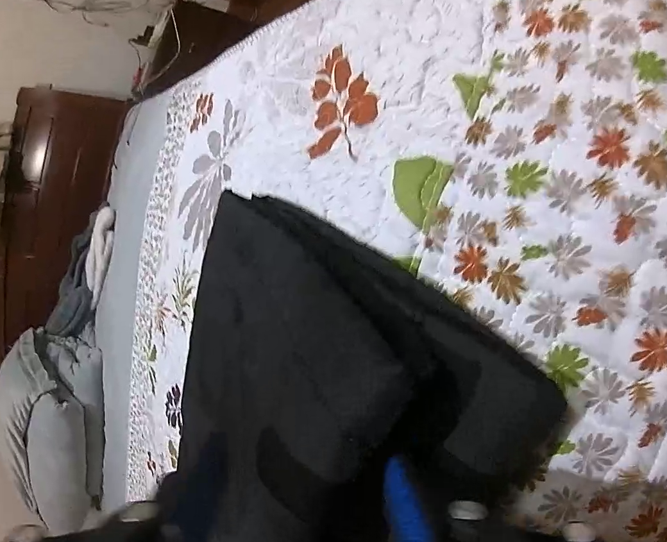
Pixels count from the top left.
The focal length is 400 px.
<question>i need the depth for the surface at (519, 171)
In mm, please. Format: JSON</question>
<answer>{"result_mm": 119}</answer>
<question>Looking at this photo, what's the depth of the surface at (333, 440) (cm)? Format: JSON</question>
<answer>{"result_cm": 12}</answer>
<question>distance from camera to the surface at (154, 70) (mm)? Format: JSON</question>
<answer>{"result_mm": 1438}</answer>
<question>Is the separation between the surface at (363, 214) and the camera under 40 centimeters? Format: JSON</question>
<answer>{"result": true}</answer>
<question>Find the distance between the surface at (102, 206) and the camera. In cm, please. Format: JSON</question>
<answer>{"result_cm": 149}</answer>
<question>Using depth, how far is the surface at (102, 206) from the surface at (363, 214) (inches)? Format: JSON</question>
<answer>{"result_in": 66}</answer>
